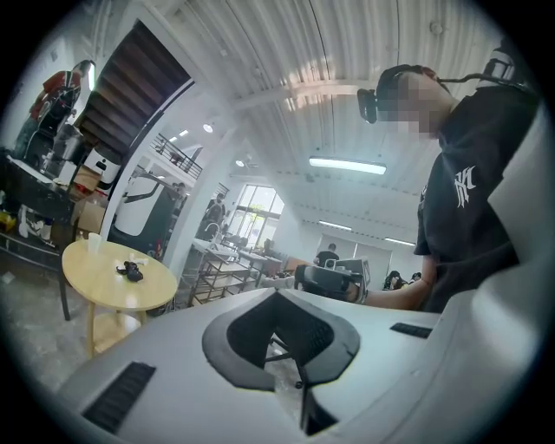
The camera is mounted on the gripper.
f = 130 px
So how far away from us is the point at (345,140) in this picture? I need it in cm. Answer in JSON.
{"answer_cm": 174.2}
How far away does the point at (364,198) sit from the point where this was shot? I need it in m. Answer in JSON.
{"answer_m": 2.964}
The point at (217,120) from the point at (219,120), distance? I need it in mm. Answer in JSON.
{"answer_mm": 148}
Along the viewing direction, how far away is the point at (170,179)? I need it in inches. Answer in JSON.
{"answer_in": 220.1}
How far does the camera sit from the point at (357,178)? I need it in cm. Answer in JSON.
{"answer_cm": 241.1}
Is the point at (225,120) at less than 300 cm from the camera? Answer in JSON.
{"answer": true}
